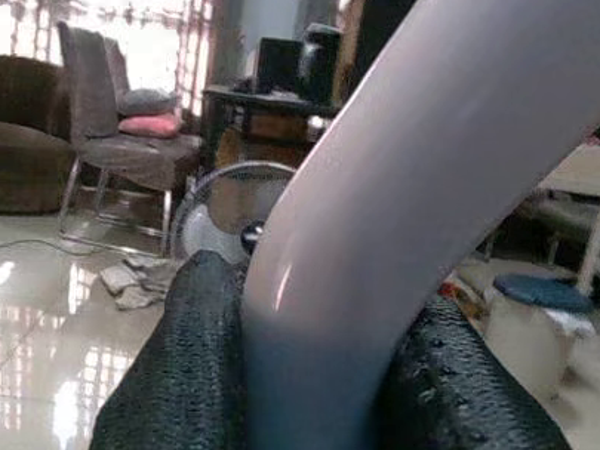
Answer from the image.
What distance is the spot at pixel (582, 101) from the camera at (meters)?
It's roughly 0.069m from the lens.
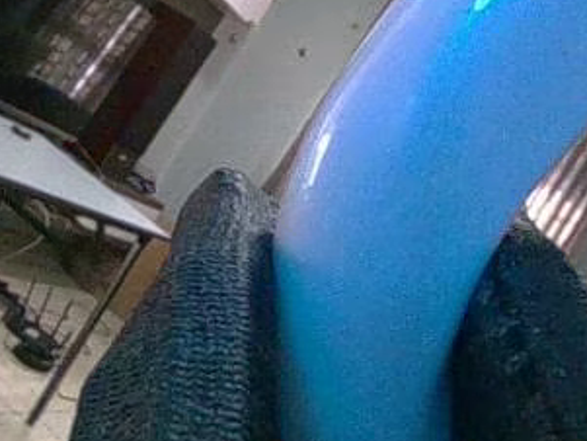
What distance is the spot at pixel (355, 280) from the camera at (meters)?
It's roughly 0.074m from the lens.
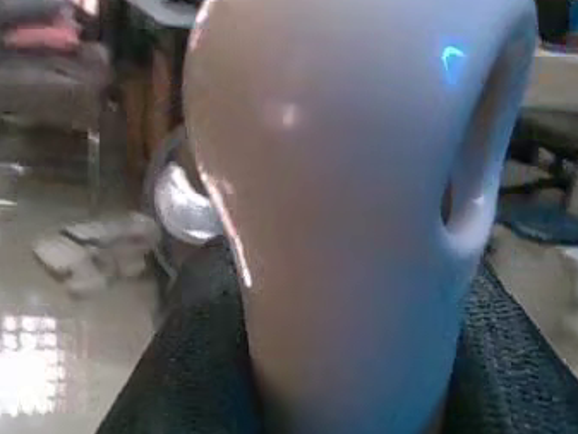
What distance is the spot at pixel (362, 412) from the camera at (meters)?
It's roughly 0.062m from the lens.
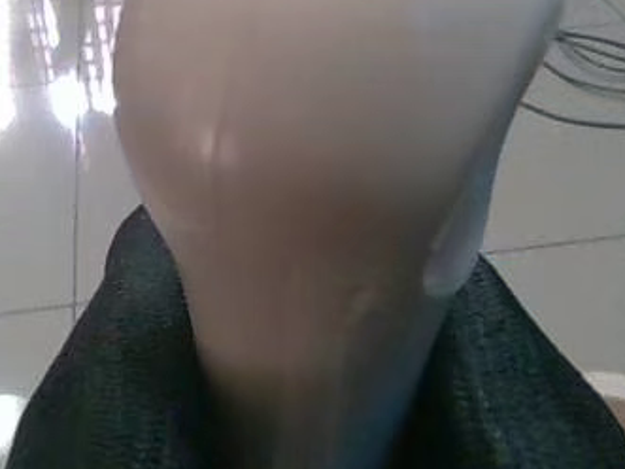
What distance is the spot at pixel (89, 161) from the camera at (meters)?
It's roughly 1.127m from the lens.
